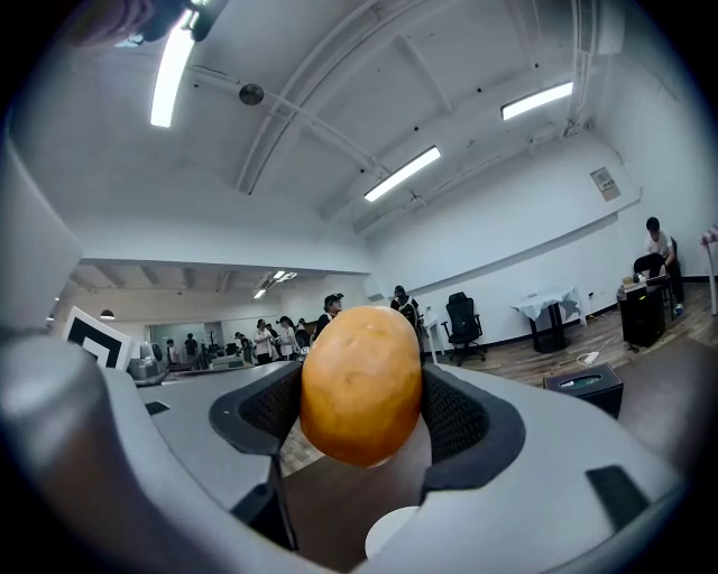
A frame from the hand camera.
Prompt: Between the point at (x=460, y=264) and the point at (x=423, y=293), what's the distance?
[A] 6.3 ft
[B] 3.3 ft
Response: B

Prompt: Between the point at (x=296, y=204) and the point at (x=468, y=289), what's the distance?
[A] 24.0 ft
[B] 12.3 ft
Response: B

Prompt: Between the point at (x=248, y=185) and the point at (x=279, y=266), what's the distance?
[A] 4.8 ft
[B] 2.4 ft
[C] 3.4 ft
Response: A

